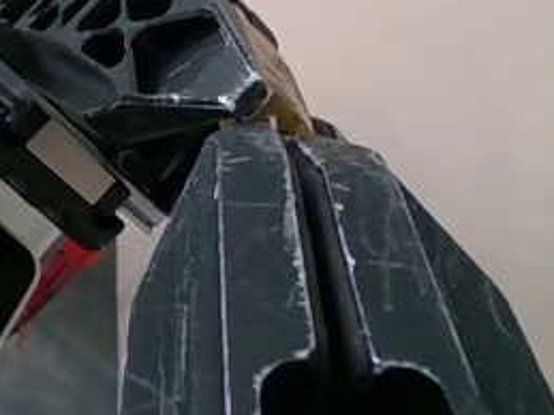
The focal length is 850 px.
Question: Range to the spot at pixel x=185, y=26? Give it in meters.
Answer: Around 0.138m.

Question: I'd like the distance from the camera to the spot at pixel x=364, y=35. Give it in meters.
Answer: Around 0.390m.

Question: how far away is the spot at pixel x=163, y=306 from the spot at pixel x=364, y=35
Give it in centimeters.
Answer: Around 33.9cm.

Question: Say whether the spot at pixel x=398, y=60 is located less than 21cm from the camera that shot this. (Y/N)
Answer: N.

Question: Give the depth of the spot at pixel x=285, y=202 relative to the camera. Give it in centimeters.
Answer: Around 7.3cm.

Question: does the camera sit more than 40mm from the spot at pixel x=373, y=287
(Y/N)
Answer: Y.

